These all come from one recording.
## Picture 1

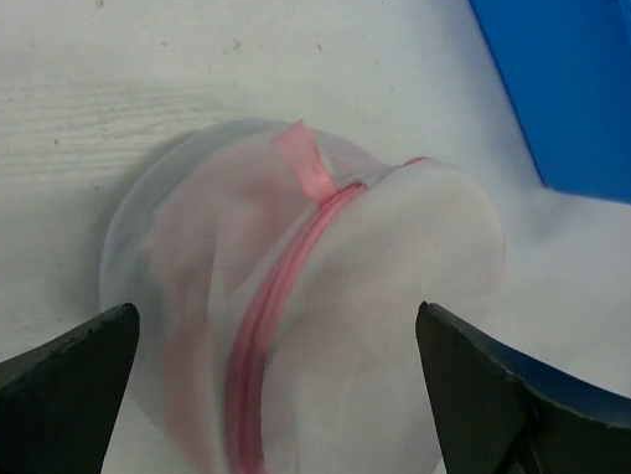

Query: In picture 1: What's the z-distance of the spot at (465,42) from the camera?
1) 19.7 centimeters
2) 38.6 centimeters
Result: 2)
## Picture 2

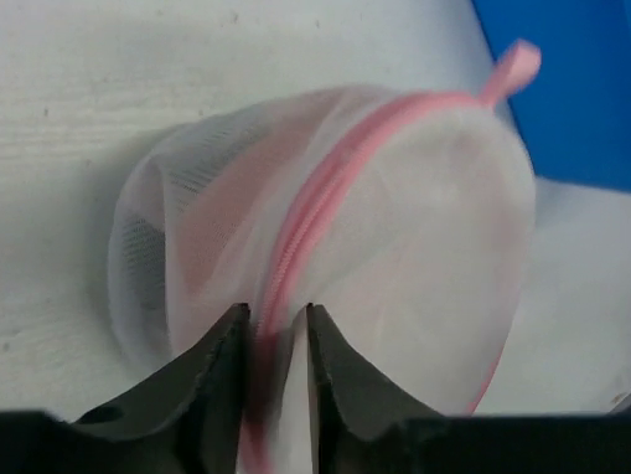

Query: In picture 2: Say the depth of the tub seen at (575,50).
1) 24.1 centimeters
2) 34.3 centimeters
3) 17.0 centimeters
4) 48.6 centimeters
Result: 2)
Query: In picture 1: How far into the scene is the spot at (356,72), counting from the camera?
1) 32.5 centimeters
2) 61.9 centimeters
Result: 1)
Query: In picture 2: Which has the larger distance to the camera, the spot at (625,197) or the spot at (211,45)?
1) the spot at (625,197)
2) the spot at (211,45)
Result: 1)
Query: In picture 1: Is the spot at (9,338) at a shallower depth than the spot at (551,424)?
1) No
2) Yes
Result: 1)
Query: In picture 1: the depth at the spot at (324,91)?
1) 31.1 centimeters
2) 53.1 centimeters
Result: 1)
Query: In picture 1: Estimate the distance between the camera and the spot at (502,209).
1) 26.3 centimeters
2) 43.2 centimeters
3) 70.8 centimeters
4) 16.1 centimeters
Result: 2)
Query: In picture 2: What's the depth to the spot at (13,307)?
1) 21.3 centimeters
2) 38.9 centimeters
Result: 1)
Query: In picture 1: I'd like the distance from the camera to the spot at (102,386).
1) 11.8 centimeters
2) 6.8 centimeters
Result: 1)
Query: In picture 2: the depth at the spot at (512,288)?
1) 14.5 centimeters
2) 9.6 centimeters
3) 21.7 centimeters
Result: 3)
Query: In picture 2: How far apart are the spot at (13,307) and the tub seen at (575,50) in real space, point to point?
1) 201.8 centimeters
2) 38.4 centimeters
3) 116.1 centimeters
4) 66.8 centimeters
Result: 2)
